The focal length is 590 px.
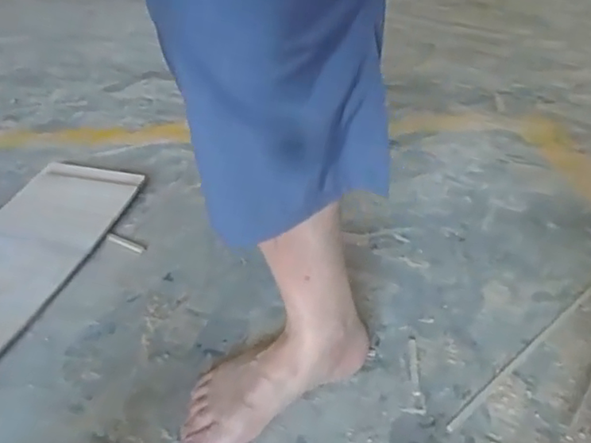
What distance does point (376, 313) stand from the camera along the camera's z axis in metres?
0.823

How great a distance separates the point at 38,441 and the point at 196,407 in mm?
171

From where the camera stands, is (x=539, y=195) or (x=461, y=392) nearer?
(x=461, y=392)

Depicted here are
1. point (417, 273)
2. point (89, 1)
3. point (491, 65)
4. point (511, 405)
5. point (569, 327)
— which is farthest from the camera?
point (89, 1)

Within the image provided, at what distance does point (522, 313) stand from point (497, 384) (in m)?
0.150

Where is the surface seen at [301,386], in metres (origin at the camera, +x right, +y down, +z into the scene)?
(0.007, 0.184, 0.658)

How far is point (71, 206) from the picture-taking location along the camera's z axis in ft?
3.199

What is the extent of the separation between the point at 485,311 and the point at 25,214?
722 millimetres

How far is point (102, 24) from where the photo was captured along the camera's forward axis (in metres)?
2.094

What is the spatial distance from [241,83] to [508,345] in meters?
0.533

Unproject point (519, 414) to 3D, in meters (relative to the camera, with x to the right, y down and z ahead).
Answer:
(0.258, 0.222, 0.675)

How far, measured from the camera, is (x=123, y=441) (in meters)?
0.641

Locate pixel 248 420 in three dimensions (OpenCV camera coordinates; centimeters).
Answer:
(-5.1, 21.4, 63.3)

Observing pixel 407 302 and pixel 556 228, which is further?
pixel 556 228

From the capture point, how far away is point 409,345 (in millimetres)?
759

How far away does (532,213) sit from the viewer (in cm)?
101.6

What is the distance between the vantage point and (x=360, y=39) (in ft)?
1.501

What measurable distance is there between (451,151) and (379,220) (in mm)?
305

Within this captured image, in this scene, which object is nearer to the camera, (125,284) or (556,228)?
(125,284)

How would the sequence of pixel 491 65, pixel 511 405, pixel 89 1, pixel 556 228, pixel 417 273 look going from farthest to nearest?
pixel 89 1 → pixel 491 65 → pixel 556 228 → pixel 417 273 → pixel 511 405

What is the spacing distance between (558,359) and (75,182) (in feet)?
2.675

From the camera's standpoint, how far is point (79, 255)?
88.9 cm

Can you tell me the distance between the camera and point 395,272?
88.7 cm
